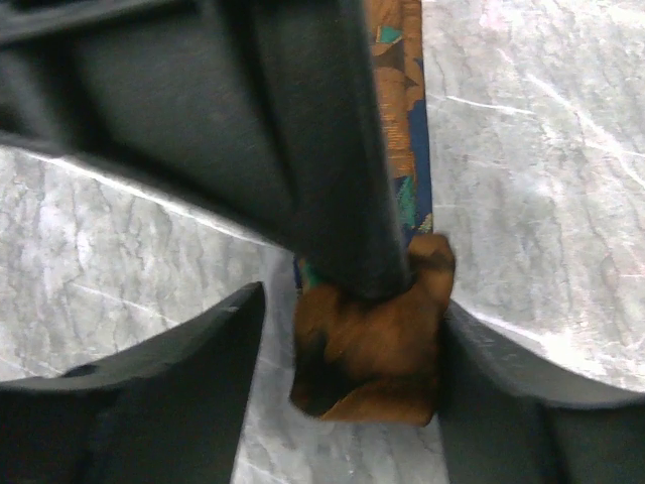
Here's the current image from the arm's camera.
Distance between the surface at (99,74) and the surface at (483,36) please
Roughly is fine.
I'd say 139 mm.
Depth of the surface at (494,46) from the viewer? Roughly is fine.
The surface at (494,46) sits about 161 mm away.
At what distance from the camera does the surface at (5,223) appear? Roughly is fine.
Estimated at 192 mm.
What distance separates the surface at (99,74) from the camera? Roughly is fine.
Maybe 84 mm.
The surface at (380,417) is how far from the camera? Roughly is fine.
Approximately 120 mm.
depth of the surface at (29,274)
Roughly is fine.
186 mm.
